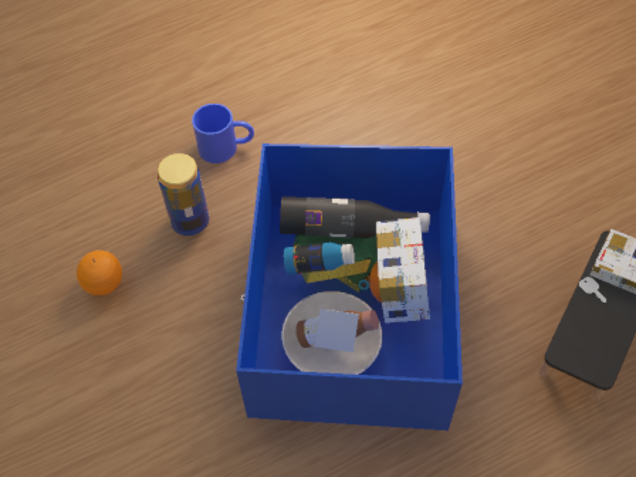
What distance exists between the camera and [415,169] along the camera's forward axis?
1.40 m

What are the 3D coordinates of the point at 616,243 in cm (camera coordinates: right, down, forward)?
(44.5, 0.8, 132.1)

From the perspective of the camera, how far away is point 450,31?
1.74m

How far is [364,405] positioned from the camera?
1217 mm

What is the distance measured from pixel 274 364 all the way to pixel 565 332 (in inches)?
17.12

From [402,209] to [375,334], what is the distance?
26.2cm

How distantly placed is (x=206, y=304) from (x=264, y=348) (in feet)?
0.42

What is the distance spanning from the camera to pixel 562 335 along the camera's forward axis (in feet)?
4.16

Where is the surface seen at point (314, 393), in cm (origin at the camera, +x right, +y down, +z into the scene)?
(-0.5, 21.9, 119.5)

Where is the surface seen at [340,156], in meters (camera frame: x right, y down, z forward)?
(0.035, -0.132, 1.379)

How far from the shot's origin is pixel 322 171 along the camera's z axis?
1.41 metres

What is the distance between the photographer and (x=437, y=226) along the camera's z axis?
1473 millimetres

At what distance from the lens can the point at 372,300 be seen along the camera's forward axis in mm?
1396

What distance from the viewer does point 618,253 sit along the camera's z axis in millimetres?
1311

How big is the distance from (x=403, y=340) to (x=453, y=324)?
15.4 cm

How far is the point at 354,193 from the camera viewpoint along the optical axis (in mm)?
1461

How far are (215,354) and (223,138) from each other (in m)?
0.40
